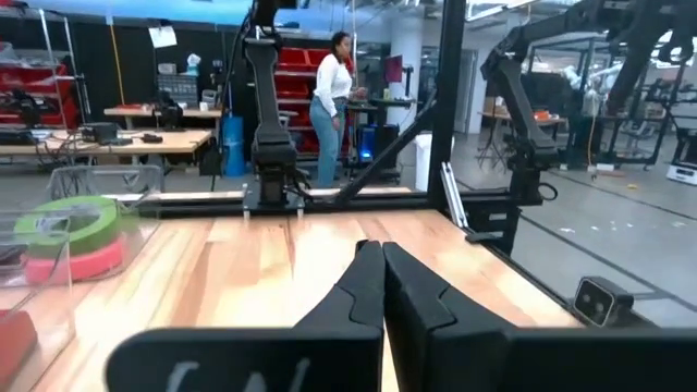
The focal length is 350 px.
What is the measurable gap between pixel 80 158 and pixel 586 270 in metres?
3.245

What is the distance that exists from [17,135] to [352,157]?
132.55 inches

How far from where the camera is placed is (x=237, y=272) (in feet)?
1.650

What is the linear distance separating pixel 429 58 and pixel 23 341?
16.426 ft

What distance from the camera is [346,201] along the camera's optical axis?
0.771 meters

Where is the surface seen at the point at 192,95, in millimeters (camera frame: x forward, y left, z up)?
(4545, 2063, 1349)

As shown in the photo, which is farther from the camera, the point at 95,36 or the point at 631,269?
the point at 95,36

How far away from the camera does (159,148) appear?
1.840 meters

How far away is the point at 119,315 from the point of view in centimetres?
40.1

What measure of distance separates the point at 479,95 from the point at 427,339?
5632mm

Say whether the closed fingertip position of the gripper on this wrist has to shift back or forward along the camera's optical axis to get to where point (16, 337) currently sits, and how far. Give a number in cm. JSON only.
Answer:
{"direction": "forward", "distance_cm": 18.9}

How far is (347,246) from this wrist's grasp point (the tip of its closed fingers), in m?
0.495

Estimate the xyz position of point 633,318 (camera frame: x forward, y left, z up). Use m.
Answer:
(0.372, -0.301, -0.127)

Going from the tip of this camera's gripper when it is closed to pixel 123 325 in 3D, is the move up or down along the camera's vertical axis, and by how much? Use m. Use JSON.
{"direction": "down", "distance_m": 0.120}

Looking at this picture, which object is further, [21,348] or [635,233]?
[635,233]

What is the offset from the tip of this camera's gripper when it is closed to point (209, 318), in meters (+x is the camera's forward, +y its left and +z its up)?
(0.293, 0.173, -0.118)

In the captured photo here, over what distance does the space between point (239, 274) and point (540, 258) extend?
2.509 metres

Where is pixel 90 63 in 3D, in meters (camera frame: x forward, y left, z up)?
(4.345, 3.246, 1.691)

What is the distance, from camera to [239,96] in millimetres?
4364

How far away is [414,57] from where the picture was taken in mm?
4718

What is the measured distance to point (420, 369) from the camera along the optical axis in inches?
2.60

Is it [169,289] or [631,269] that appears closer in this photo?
[169,289]

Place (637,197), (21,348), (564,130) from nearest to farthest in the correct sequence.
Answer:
(21,348)
(637,197)
(564,130)

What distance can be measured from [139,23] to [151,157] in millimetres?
3306

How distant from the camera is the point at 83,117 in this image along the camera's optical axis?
4.242 metres

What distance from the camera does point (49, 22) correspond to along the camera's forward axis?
13.699ft

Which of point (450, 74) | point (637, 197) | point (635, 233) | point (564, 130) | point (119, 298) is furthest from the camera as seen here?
point (564, 130)
